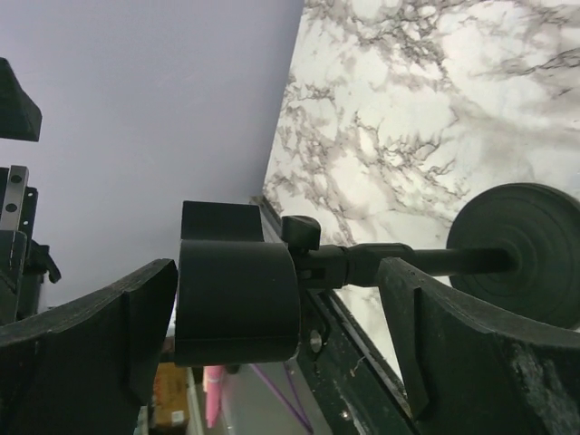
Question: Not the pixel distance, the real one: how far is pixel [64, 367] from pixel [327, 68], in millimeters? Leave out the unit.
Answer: 515

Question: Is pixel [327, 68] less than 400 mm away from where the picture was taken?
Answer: No

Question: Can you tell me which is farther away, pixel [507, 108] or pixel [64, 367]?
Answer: pixel [507, 108]

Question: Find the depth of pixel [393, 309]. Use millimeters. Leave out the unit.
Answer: 130

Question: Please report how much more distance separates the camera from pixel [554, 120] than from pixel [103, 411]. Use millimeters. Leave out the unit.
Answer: 148

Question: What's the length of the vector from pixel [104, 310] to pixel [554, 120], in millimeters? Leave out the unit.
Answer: 285

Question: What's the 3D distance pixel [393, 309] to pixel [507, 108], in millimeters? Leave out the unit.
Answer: 221

